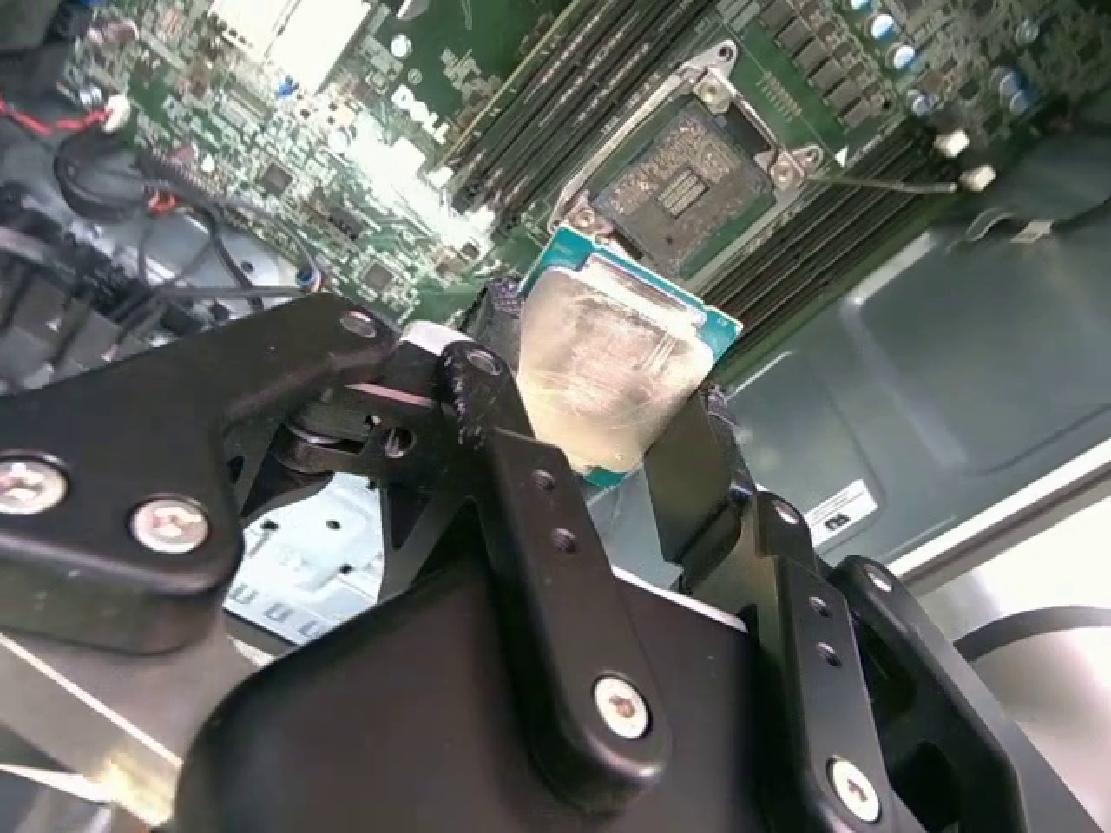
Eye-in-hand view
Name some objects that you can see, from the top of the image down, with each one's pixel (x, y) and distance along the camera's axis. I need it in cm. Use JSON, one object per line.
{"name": "black RAM slot", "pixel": [566, 56], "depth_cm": 26.0}
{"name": "black RAM slot", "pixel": [577, 94], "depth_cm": 26.9}
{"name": "black RAM slot", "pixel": [606, 99], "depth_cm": 27.0}
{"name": "green motherboard", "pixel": [427, 151], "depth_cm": 28.5}
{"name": "metal CPU socket", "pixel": [695, 177], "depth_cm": 28.5}

